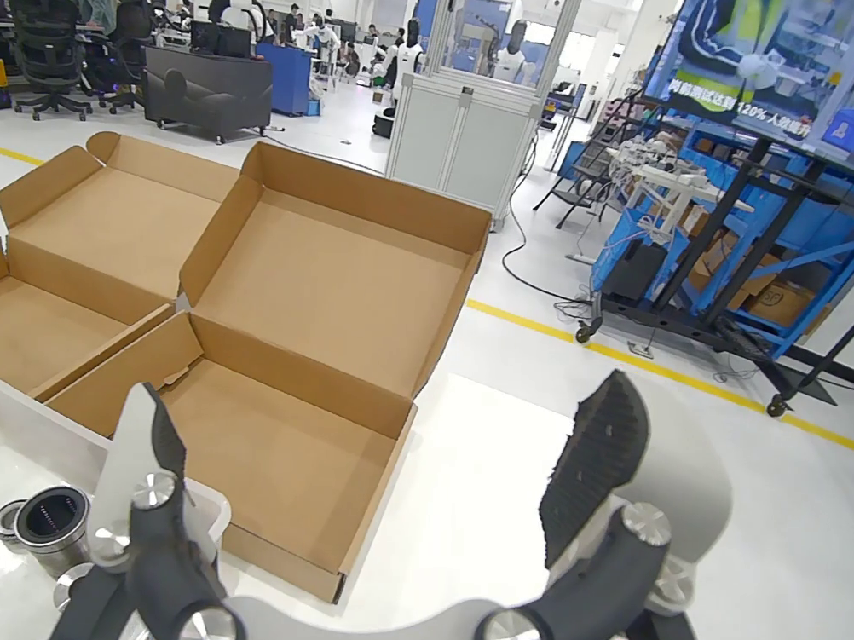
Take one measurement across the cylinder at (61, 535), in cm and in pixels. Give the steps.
True size ≈ 6.4 cm
Edge pixels: (39, 493), (76, 565)
Size in the image = √((76 − 39)² + (565 − 493)²) = 81 px
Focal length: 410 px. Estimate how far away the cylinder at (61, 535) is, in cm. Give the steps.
Depth = focal length × true size / size in the image = 410 × 6.4 / 81 = 32.4 cm
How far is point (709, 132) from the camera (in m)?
2.466
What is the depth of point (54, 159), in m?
0.597
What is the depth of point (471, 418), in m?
0.548
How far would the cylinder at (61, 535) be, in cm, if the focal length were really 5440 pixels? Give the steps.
Depth = focal length × true size / size in the image = 5440 × 6.4 / 81 = 429.8 cm
